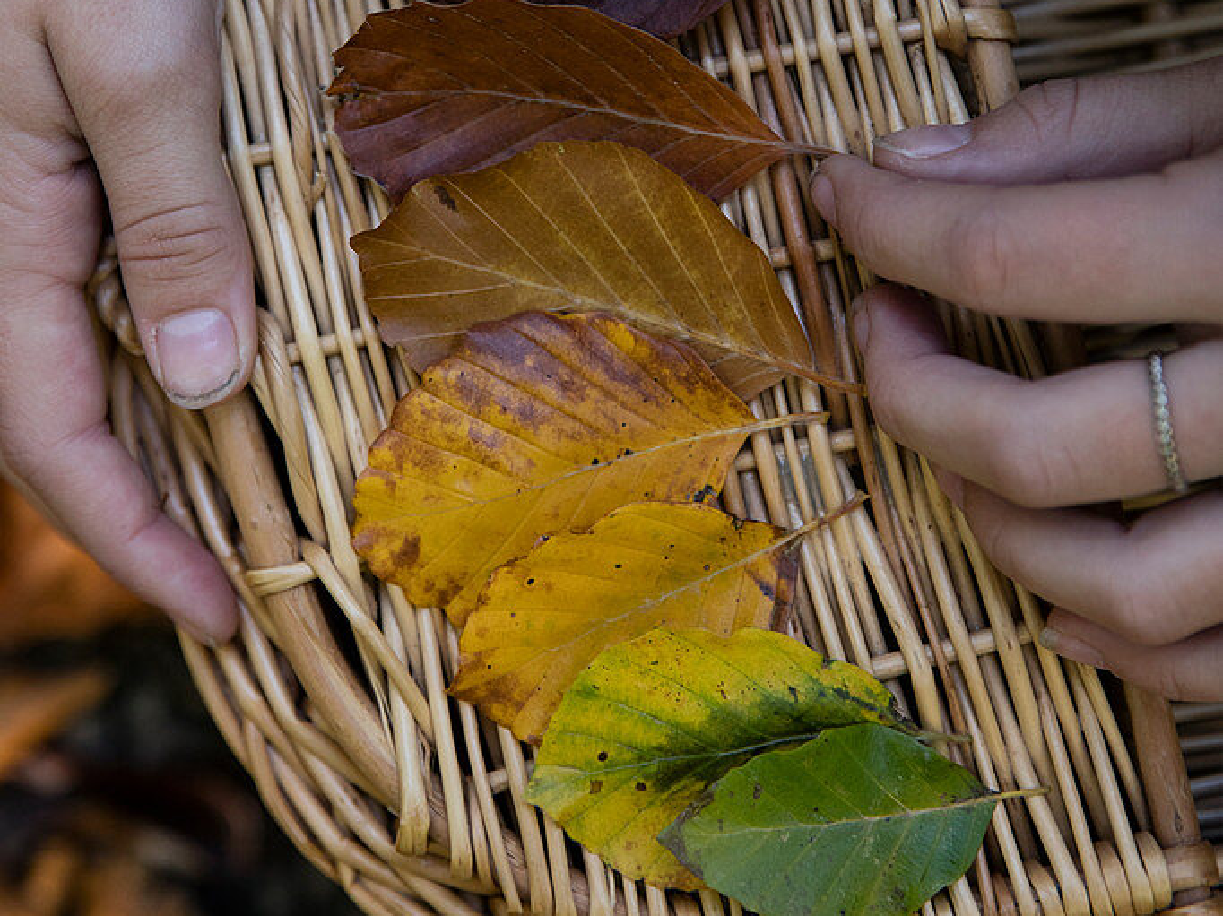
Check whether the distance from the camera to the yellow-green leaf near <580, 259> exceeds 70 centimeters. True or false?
false
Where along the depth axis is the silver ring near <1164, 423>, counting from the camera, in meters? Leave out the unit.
0.264
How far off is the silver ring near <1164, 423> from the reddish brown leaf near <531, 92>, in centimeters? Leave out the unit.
9.9
